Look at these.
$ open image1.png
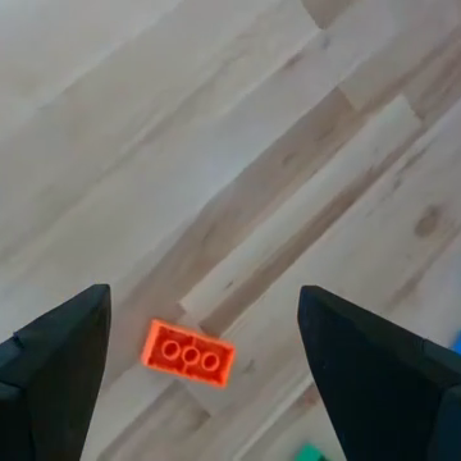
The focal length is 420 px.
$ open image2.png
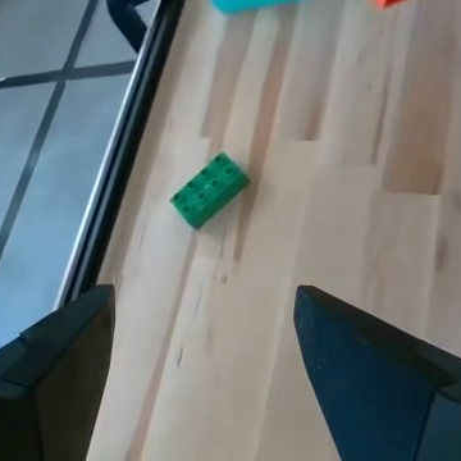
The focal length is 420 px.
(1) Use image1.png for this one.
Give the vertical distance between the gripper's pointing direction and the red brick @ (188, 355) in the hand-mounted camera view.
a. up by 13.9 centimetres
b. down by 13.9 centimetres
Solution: b. down by 13.9 centimetres
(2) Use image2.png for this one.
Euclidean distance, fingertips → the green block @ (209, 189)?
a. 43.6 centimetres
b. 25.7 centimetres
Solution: b. 25.7 centimetres
